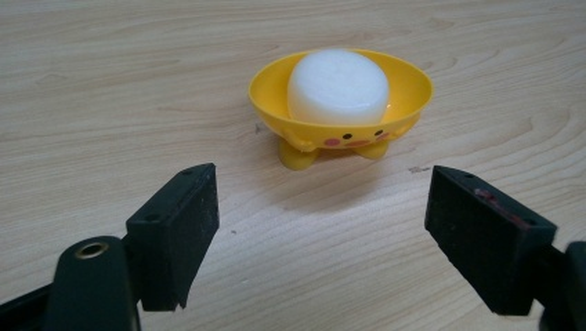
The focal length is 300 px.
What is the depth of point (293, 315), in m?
0.17
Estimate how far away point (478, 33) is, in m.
0.37
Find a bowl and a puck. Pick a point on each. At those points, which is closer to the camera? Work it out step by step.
Bowl: at (408, 97), depth ≈ 21.9 cm
Puck: at (337, 84), depth ≈ 18.4 cm
Depths: 18.4 < 21.9
Answer: puck
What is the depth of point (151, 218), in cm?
6.7
